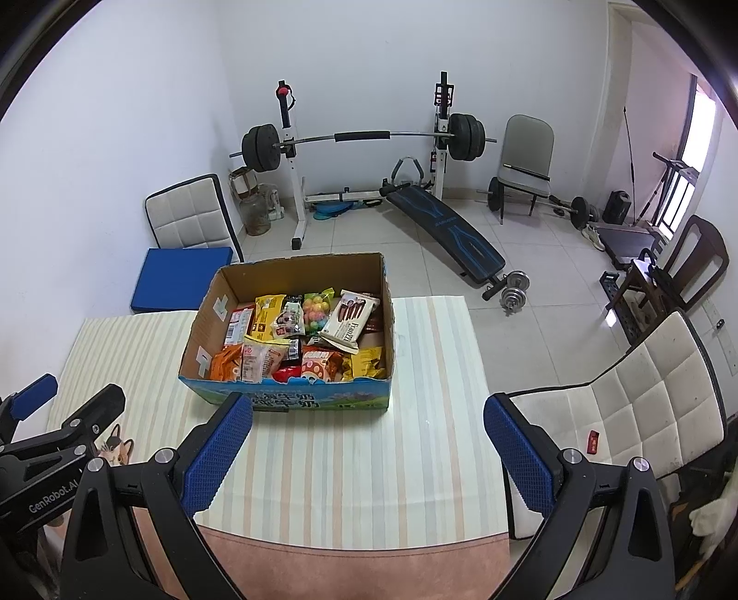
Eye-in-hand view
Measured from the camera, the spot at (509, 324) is 140.2 centimetres away.
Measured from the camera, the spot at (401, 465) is 40.9 centimetres away.
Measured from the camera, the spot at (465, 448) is 41.8 centimetres away.
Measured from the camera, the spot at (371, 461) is 41.4 centimetres away.
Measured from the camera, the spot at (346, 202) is 205.5 centimetres away.
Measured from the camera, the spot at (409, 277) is 159.7 centimetres away.
